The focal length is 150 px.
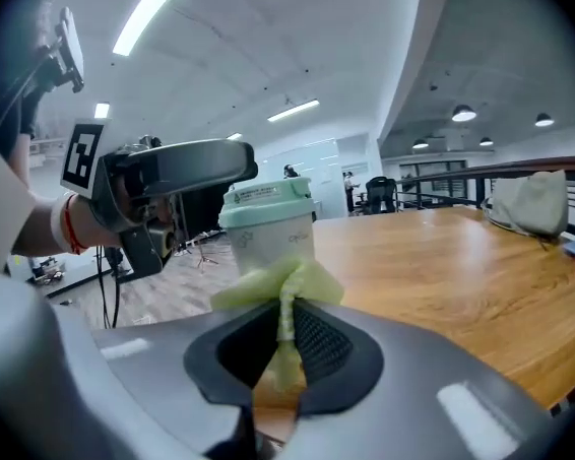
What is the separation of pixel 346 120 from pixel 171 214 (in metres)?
4.582

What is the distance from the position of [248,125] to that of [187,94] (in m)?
2.132

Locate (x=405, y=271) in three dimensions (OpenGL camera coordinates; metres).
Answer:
(0.244, -0.088, -0.267)

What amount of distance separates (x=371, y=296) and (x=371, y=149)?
4.327 metres

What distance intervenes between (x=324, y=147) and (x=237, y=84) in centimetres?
268.3

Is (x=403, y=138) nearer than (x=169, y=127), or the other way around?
(x=169, y=127)

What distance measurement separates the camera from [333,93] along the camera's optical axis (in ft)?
9.902

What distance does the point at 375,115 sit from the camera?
2.966m

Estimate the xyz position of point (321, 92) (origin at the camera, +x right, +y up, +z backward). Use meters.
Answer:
(0.863, 3.436, -3.000)

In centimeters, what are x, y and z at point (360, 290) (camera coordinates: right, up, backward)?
(13.2, -11.2, -25.6)

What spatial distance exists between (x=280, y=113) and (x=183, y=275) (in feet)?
12.712

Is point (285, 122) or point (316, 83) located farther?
point (285, 122)

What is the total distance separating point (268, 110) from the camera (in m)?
3.643

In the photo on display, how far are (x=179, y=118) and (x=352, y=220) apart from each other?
5032 millimetres

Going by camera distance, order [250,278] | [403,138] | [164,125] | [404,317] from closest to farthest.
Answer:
[250,278] < [404,317] < [164,125] < [403,138]

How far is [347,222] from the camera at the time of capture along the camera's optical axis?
809 millimetres

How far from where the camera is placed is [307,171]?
4149mm

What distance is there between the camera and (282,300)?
10.6cm

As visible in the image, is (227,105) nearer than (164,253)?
No

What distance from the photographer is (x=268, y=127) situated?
164.58 inches

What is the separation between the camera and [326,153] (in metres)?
3.828

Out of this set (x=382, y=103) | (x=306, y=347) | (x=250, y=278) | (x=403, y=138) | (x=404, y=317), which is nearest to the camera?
(x=306, y=347)

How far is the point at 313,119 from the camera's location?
365.6 centimetres
